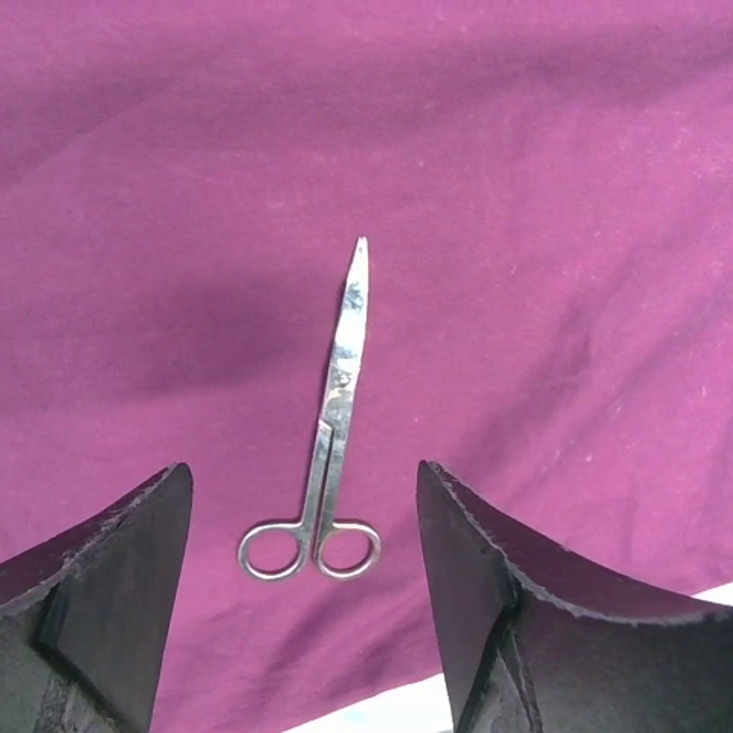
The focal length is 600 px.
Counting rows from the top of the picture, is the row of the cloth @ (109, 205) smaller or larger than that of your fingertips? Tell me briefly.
The row number is smaller for the cloth @ (109, 205).
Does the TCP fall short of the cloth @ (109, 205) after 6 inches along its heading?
no
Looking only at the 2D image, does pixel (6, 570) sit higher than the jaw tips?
No.
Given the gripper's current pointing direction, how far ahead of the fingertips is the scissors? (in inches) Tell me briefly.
Something like 1.1 inches.
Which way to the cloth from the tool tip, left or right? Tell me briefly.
For the cloth, it's left.
